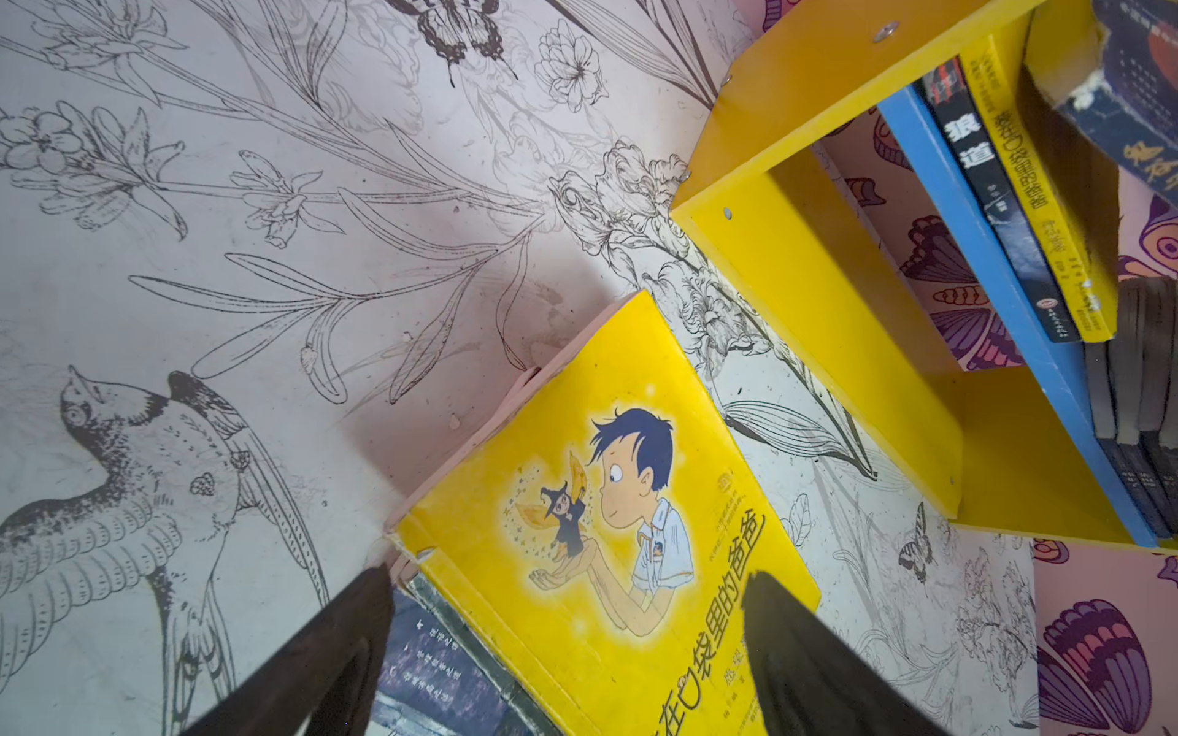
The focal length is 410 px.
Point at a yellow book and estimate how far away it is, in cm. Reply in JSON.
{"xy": [595, 527], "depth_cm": 17.9}
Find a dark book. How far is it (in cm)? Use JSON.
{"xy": [947, 93], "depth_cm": 19.8}
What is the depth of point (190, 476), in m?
0.150
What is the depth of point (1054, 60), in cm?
18.8
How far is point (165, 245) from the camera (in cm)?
15.8
